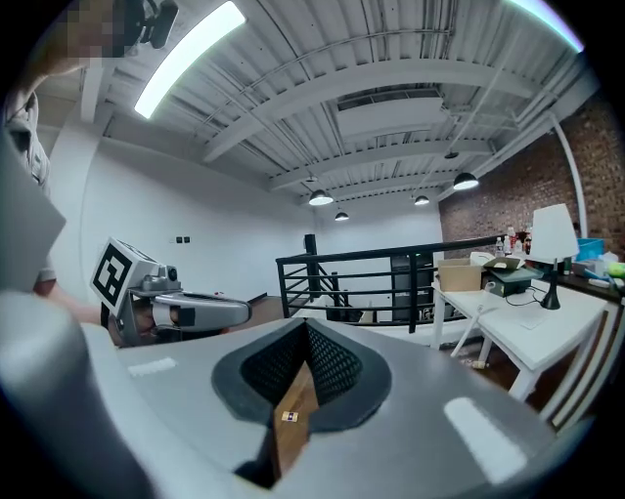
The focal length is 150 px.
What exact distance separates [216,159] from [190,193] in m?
0.868

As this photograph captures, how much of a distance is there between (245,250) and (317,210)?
4.477 m

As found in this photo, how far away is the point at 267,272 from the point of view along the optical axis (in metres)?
3.473

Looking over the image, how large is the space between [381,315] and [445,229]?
4.444m

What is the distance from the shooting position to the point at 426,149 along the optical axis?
7.214 feet

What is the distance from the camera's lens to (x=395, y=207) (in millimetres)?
5458

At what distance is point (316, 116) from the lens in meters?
1.757

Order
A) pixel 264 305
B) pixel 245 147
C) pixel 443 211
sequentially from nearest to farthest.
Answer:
pixel 245 147 < pixel 264 305 < pixel 443 211

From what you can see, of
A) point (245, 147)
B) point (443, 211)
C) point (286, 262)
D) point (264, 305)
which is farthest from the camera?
point (443, 211)

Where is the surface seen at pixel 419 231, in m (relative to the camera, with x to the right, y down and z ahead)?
(4.317, -0.689, 5.233)

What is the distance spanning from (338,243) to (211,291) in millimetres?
5203

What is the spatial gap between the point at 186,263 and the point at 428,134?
4.819 m

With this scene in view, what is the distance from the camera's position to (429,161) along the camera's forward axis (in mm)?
3023

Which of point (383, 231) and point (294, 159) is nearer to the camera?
point (294, 159)

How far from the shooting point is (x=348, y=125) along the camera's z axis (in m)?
1.620

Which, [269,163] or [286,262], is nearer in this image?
[286,262]

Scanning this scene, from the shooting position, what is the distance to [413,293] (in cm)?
122.9

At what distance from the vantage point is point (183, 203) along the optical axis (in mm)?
1692

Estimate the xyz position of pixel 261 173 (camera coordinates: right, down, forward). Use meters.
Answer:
(-1.260, -1.898, 3.300)

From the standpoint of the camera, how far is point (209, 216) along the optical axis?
6.992 ft

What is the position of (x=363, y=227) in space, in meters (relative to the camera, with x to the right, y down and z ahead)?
(2.130, -0.936, 5.965)

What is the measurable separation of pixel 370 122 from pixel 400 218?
4.793m

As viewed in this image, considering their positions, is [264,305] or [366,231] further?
[366,231]
